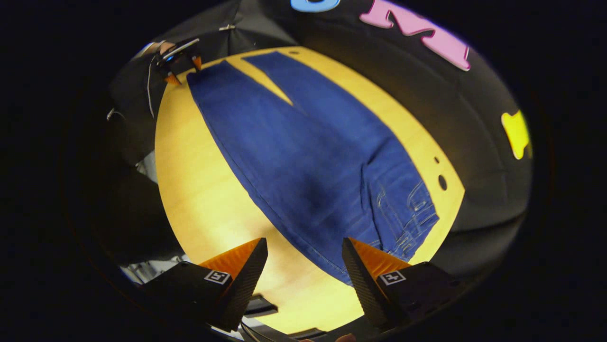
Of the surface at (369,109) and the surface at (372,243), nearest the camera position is the surface at (372,243).
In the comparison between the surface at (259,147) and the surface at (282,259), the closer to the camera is the surface at (282,259).
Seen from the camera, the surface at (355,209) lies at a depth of 25.3 cm.
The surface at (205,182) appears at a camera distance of 23.1 cm.
